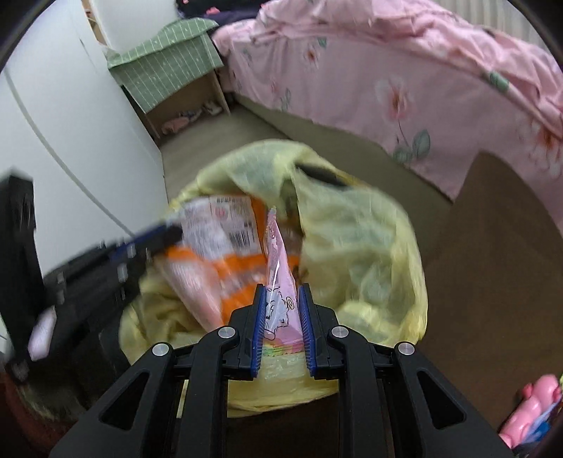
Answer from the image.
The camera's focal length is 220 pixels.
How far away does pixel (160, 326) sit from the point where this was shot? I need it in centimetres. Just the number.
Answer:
14.8
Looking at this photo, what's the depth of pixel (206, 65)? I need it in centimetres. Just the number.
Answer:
95.4
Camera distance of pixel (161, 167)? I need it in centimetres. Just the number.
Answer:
115.5
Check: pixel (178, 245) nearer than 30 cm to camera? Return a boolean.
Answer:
true
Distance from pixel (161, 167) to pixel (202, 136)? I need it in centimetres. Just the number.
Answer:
34.4
